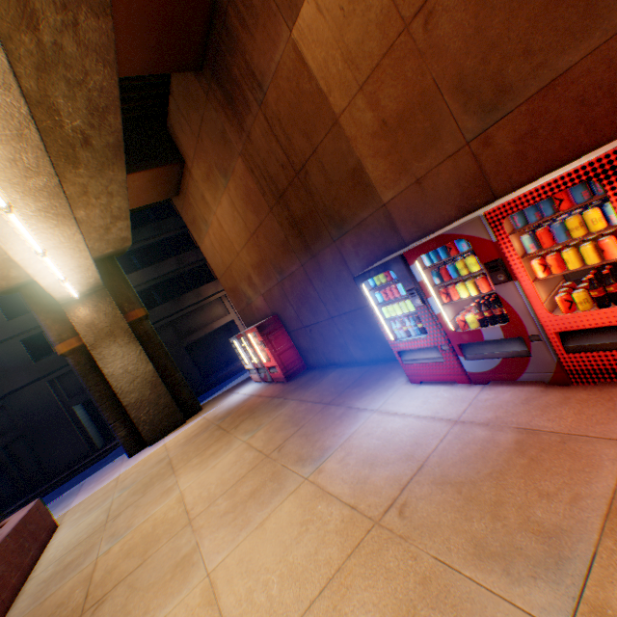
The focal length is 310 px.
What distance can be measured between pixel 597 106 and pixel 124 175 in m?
8.63

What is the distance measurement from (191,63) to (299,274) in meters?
5.09

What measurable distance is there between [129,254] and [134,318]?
13.6m

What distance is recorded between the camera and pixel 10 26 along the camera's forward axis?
12.4ft

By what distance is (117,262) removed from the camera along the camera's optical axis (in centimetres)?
1270

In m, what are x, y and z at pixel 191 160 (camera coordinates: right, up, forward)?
(-3.61, 4.56, 9.51)

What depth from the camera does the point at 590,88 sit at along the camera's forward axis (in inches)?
109

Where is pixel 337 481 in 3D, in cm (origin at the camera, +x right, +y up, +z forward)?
(36, -212, 379)

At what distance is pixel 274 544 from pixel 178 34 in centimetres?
846

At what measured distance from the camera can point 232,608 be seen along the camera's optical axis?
2865mm

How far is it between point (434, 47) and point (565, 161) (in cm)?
191

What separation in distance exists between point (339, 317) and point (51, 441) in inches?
845

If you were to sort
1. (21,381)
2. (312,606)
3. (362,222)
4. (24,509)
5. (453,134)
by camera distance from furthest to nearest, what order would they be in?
(21,381), (24,509), (362,222), (453,134), (312,606)

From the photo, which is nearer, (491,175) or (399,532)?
(399,532)

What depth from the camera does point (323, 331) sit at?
8.25 metres

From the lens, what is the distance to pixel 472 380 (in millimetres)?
4168

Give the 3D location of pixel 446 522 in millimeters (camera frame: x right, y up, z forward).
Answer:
(1142, -1763, 2547)

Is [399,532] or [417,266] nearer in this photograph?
[399,532]

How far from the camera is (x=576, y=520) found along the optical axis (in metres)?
2.07

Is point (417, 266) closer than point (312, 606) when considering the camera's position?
No

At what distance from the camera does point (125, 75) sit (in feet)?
20.0

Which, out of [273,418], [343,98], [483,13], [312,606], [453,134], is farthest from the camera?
[273,418]

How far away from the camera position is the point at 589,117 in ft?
9.32
